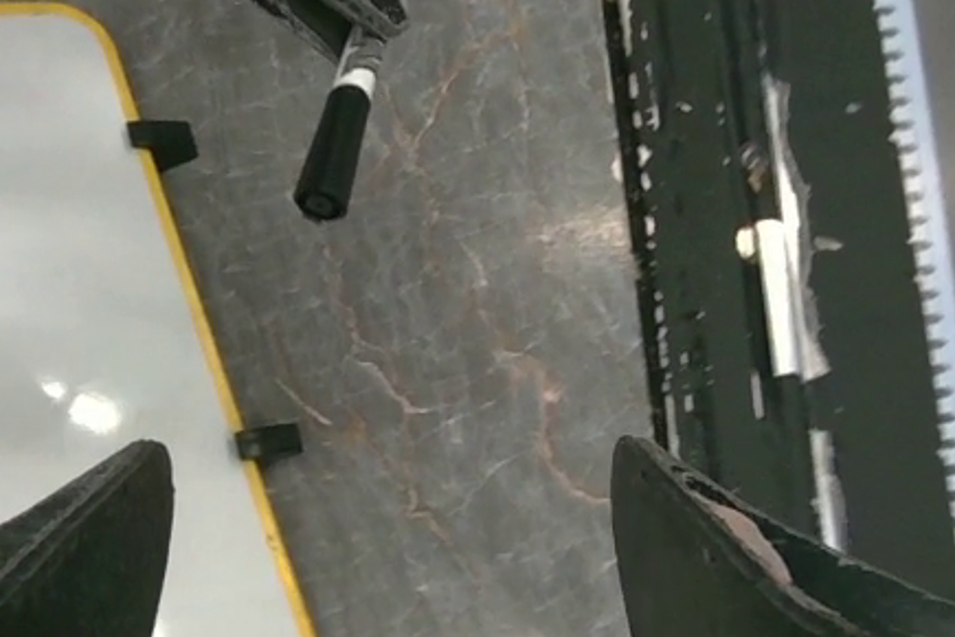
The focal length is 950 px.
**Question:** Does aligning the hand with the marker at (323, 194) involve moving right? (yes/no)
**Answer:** No.

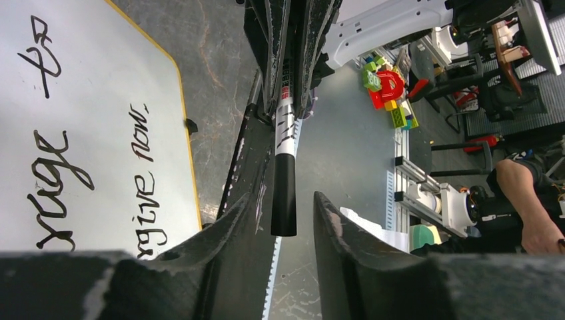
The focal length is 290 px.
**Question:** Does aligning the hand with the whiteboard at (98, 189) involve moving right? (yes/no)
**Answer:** No.

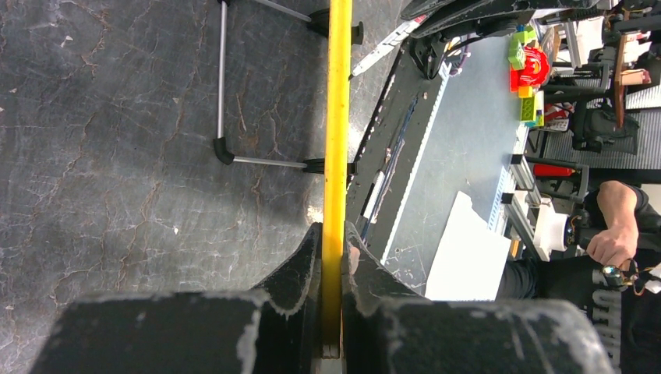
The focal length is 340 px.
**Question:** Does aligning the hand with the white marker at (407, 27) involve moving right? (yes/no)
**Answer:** Yes.

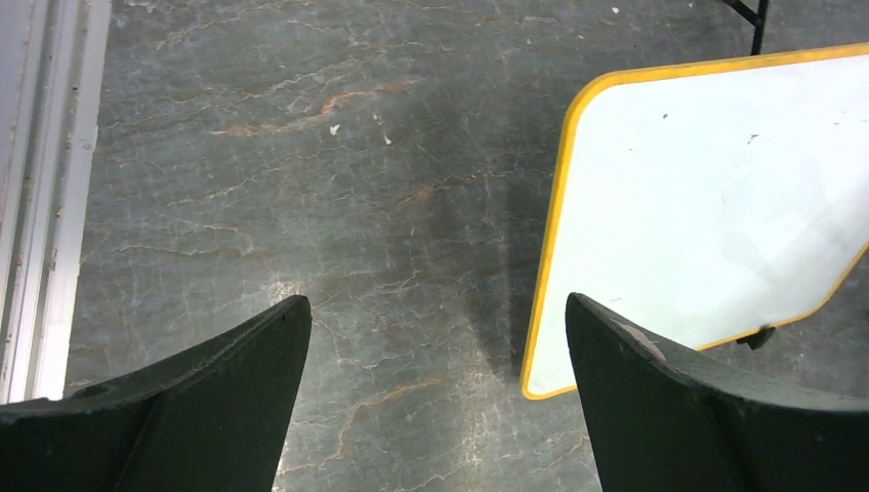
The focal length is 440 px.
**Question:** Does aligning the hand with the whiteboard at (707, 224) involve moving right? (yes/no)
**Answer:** Yes.

